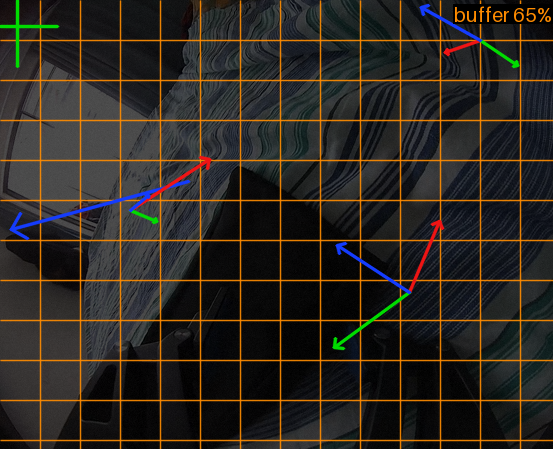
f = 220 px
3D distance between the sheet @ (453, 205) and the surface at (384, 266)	4.4 centimeters
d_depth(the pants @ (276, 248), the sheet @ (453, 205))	5.4 centimeters
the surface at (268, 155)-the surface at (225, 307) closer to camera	the surface at (225, 307)
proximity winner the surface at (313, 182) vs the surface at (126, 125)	the surface at (313, 182)
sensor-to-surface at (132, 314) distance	29.5 centimeters
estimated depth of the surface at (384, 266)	8.9 centimeters
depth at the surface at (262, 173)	16.4 centimeters
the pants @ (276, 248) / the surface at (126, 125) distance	239.6 centimeters
